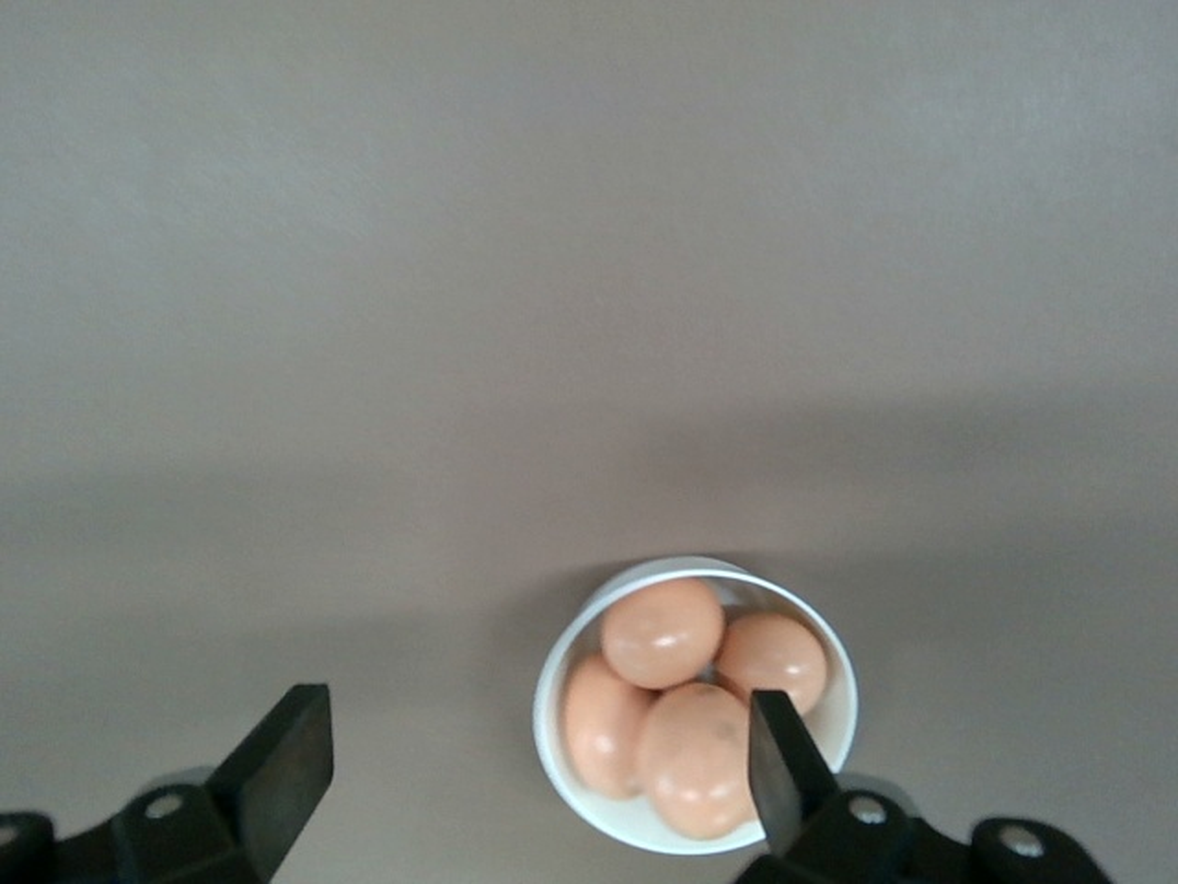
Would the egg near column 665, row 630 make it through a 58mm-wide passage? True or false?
true
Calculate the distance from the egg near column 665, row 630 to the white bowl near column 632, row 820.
82mm
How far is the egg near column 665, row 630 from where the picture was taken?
251mm
